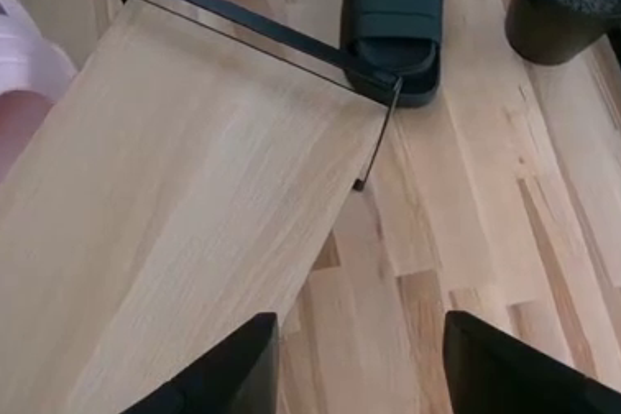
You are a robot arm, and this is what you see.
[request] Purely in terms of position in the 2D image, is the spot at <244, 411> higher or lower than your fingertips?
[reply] In the 2D image, the spot at <244, 411> appears lower than the fingertips.
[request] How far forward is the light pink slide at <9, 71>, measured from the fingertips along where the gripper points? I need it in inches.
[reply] The light pink slide at <9, 71>: 11.0 in.
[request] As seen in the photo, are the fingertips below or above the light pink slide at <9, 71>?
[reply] The fingertips appear below the light pink slide at <9, 71> in the photo.
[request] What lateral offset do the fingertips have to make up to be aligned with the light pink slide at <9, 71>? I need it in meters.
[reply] Roughly 0.220 m to the left.
